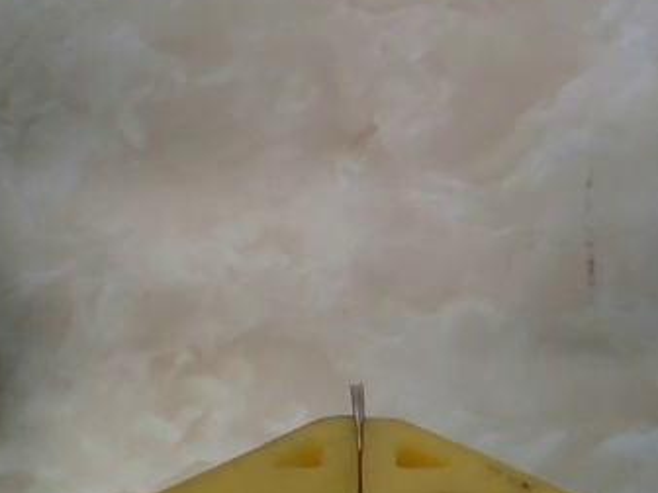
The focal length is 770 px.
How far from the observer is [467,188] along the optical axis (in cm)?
22.3

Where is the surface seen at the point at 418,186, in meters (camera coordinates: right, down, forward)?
(0.027, -0.018, 0.228)

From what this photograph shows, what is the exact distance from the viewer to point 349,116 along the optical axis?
245 millimetres

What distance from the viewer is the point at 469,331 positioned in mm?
210

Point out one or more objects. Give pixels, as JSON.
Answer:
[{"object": "key", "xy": [355, 409]}]

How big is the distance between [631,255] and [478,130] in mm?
58

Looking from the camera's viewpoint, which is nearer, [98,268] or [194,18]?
[98,268]

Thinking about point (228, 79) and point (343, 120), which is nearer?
point (343, 120)

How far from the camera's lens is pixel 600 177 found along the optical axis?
210 mm

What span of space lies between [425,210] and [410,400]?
0.177 feet

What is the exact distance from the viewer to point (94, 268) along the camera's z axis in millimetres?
260

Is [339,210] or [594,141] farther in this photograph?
[339,210]

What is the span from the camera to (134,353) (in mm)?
245

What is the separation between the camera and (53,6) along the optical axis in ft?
1.021

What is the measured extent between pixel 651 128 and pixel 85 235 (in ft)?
0.605

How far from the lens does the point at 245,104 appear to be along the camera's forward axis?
26.1 cm

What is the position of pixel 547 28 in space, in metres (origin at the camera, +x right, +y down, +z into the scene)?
(0.067, -0.067, 0.230)

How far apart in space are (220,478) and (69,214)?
0.212 m
